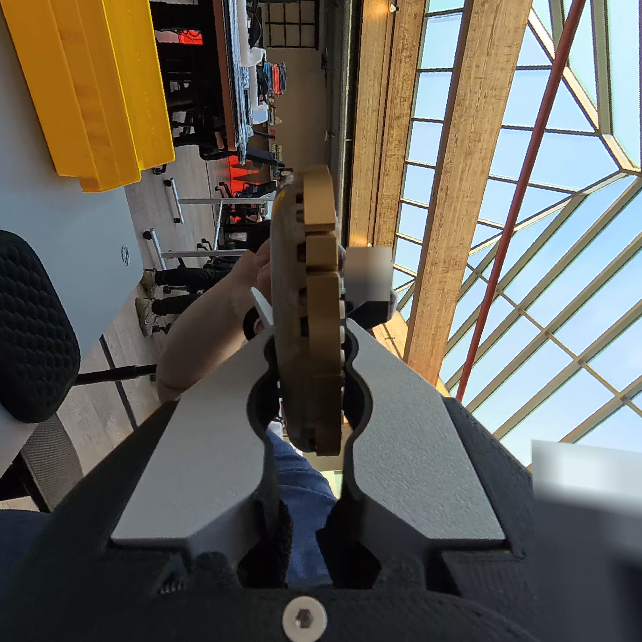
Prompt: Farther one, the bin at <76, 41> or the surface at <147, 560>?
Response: bin at <76, 41>

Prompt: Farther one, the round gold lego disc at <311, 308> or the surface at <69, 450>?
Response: surface at <69, 450>

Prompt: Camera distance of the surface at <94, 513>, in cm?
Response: 6.4

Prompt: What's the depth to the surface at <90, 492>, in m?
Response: 0.068

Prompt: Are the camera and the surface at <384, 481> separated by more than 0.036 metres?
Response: Yes

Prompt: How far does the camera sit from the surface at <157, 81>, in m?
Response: 0.609

